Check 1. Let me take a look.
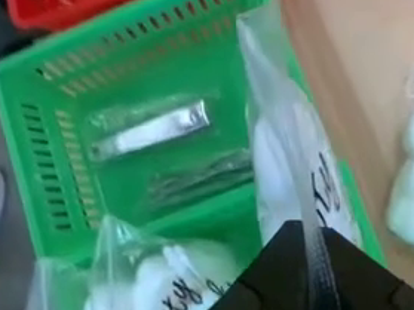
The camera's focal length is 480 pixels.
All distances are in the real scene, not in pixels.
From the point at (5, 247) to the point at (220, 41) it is 90.6 centimetres.
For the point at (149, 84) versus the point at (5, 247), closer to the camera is the point at (149, 84).
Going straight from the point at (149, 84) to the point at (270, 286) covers 22.9 centimetres.
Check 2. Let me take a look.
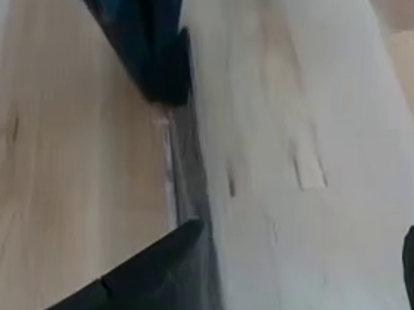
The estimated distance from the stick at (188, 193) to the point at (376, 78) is 10.0 centimetres.
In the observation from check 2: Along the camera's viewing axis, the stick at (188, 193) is 18.6 centimetres out.
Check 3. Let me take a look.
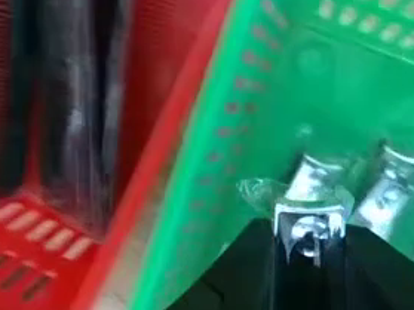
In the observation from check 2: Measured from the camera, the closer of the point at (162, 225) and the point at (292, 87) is the point at (162, 225).
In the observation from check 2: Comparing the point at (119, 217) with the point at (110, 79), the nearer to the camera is the point at (119, 217).
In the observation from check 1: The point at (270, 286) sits 7.0 centimetres from the camera.
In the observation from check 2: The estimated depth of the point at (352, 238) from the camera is 17.4 centimetres.
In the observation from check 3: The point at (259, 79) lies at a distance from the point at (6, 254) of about 9.7 centimetres.
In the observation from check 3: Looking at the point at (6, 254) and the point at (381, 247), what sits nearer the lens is the point at (381, 247).
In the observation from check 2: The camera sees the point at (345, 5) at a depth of 23.5 centimetres.
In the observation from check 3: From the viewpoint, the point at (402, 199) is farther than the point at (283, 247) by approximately 6.9 centimetres.
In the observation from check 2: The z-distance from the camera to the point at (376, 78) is 21.1 centimetres.
